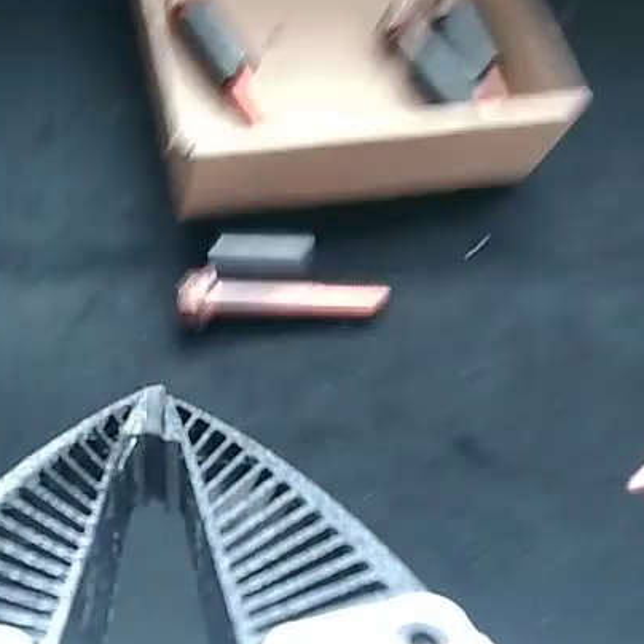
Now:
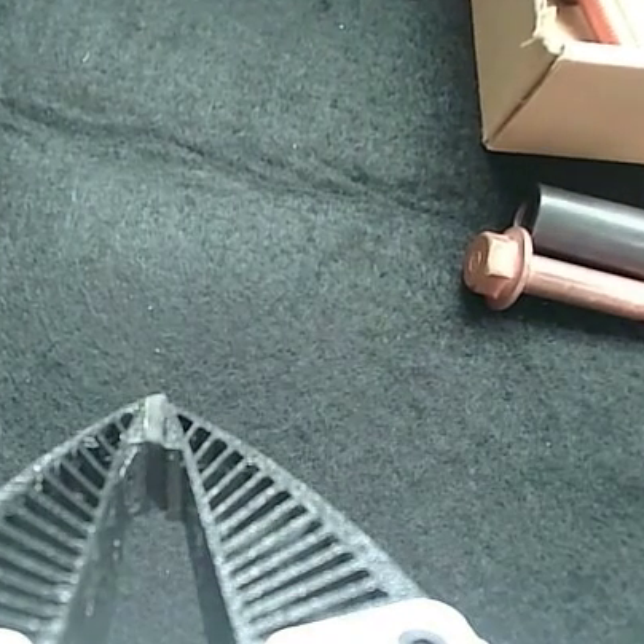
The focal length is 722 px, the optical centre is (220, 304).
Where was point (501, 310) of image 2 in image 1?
[211, 329]
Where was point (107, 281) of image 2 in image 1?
out of view
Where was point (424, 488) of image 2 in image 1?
hidden
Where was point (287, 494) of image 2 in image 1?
on the gripper
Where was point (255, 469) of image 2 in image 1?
on the gripper
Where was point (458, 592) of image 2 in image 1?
hidden
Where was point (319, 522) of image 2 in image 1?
on the gripper
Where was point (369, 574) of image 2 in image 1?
on the gripper
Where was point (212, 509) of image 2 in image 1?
on the gripper
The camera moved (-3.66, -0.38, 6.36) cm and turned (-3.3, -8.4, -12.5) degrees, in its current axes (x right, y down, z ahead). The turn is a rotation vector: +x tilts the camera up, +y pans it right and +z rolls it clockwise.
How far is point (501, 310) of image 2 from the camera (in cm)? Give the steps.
Match in image 1: (211, 329)
Lens distortion: small
With the camera's turn undone = (211, 329) rotated by (3.3, 8.4, 12.5) degrees = (316, 297)
Parallax in x = 316 - 501 = -185 px
Pixels from centre = 316 - 220 = 96 px
Depth = (focal length · move right - pixels from centre · move ahead) / parallax = (722 · (-3.66) - 96 · 6.36) / (-185) = (-2642.52 - 610.56) / (-185) = -3253.08 / (-185) = 17.6 cm
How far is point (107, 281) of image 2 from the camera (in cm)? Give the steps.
Match in image 1: out of view, so can't triangulate
Depth ≈ 16.7 cm
